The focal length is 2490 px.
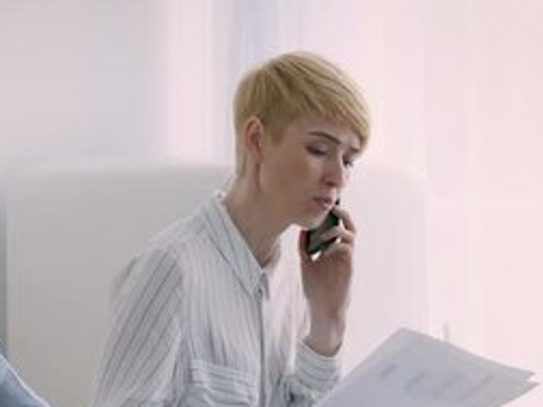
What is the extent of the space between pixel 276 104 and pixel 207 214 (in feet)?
0.62

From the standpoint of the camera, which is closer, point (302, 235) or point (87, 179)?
point (302, 235)

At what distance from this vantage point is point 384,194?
490cm

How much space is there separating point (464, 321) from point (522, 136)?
1.30 feet

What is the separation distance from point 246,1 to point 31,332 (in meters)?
0.91

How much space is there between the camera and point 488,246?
199 inches

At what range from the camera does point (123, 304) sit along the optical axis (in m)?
3.46

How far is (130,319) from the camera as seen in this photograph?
3443 millimetres

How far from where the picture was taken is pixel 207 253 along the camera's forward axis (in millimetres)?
3518

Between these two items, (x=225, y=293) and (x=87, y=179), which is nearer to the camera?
(x=225, y=293)

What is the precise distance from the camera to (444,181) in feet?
16.8

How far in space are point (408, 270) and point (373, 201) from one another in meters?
0.16

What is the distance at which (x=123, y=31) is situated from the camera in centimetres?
531

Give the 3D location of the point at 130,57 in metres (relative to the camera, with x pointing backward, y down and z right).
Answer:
(-5.33, -0.31, -0.30)

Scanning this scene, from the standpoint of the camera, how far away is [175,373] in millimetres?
3442

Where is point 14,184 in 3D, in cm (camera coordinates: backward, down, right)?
(-492, -4, -51)

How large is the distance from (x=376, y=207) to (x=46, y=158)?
0.71m

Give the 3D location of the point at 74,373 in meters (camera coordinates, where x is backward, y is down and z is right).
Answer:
(-4.81, 0.33, -0.38)

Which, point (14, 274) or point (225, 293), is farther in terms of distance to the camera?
point (14, 274)

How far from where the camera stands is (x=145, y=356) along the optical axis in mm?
3414

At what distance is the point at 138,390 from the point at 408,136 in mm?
1882
